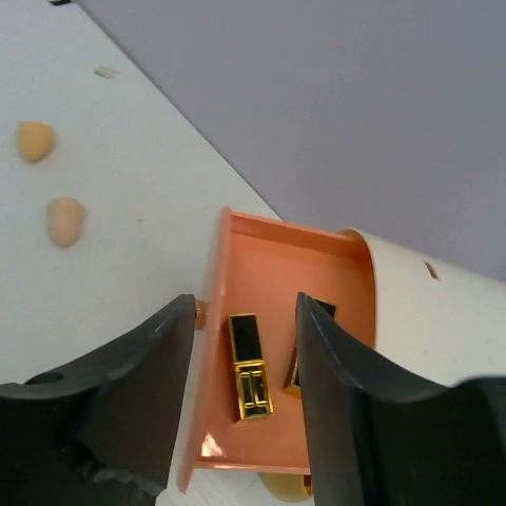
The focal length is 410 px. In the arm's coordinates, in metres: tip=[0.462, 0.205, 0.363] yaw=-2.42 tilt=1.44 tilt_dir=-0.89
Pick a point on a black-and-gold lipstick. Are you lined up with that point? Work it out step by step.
Black-and-gold lipstick: at (250, 365)
Spot straight below the gripper: (150, 435)
Offset right in the image ≈ 0.041 m
Offset up in the image ≈ 0.017 m
Image right, in the arm's axes = (cos(yaw), sin(yaw)) = (cos(-2.42), sin(-2.42)) = (-0.751, -0.661)
Image up, in the arm's axes = (-sin(yaw), cos(yaw)) = (0.661, -0.751)
Move = offset right × image right + offset up × image up = 0.041 × (-0.751, -0.661) + 0.017 × (0.661, -0.751) = (-0.020, -0.040) m
Goal = tip + move = (0.462, 0.205) + (-0.020, -0.040) = (0.442, 0.165) m
Distance to move = √((-0.020)² + (-0.040)²) = 0.045 m
Lined up (within 0.02 m)? 0.045 ≥ 0.02, so no
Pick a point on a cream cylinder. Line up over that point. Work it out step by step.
Cream cylinder: at (451, 316)
Spot straight below the gripper: (150, 435)
Offset right in the image ≈ 0.181 m
Offset up in the image ≈ 0.058 m
Image right, in the arm's axes = (cos(yaw), sin(yaw)) = (cos(-2.42), sin(-2.42)) = (-0.751, -0.661)
Image up, in the arm's axes = (-sin(yaw), cos(yaw)) = (0.661, -0.751)
Move = offset right × image right + offset up × image up = 0.181 × (-0.751, -0.661) + 0.058 × (0.661, -0.751) = (-0.098, -0.163) m
Goal = tip + move = (0.462, 0.205) + (-0.098, -0.163) = (0.364, 0.042) m
Distance to move = √((-0.098)² + (-0.163)²) = 0.190 m
Lined up before moving (within 0.02 m)? 0.190 ≥ 0.02, so no
